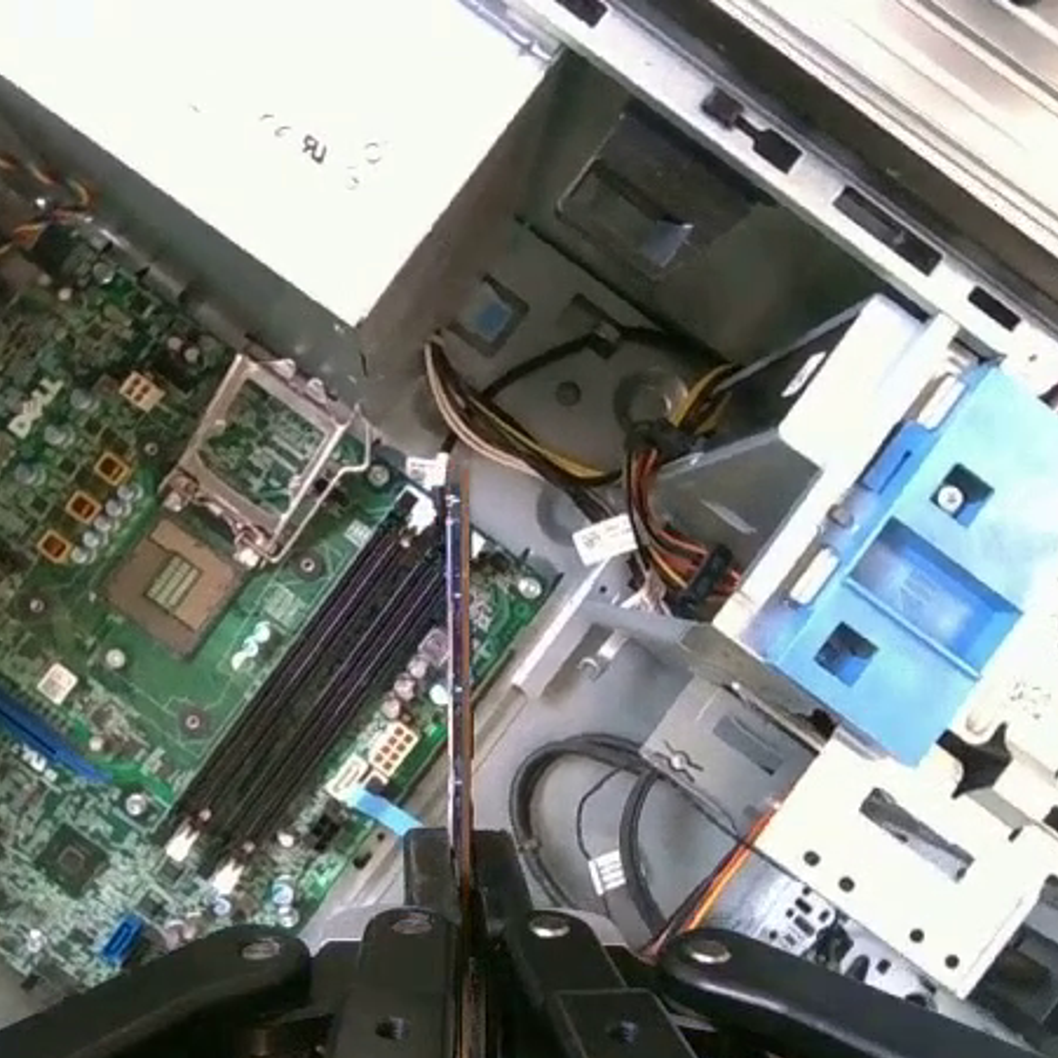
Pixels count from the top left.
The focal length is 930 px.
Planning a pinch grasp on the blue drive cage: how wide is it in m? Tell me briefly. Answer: Somewhere near 0.045 m.
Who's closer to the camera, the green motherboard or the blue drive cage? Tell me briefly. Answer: Looks like the blue drive cage.
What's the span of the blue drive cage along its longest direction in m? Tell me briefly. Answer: 0.082 m end to end.
